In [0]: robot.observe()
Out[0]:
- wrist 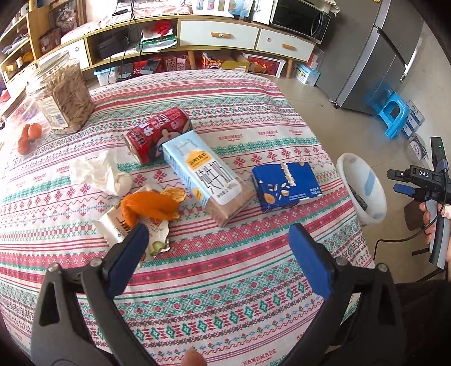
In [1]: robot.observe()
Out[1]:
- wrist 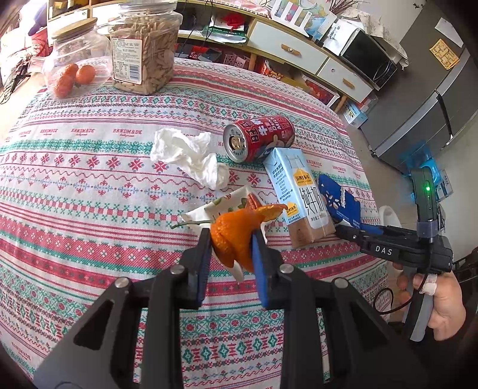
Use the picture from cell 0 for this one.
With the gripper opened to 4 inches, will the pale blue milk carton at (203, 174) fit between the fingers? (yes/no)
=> yes
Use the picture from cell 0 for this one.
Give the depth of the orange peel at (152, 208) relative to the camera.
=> The range from the camera to the orange peel at (152, 208) is 6.6 inches.
